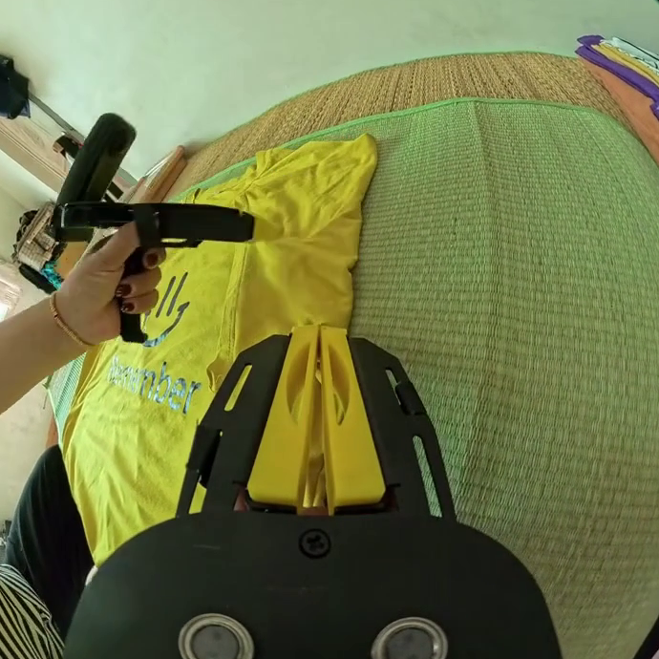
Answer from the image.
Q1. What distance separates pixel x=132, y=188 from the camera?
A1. 0.966 metres

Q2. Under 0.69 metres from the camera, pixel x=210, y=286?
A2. Yes

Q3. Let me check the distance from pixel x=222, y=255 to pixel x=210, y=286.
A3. 0.051 metres

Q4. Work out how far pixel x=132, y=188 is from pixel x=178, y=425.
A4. 1.313 metres

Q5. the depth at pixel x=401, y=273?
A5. 0.207 metres

